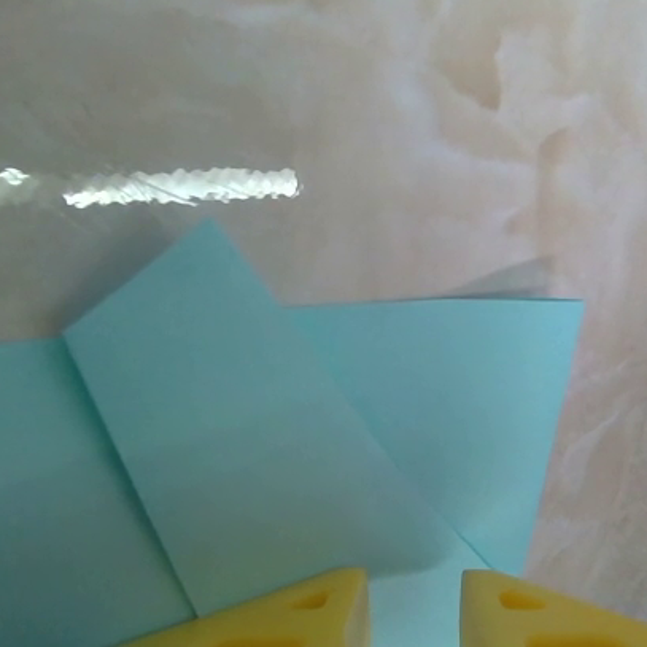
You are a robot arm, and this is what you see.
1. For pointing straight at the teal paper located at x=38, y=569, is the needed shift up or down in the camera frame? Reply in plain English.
To be aimed dead at the teal paper located at x=38, y=569, I should move in my camera view up.
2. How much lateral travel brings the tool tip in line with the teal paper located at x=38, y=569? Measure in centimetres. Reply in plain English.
Measured sideways from the fingers, the position of the teal paper located at x=38, y=569 is 3.6 centimetres to the left.
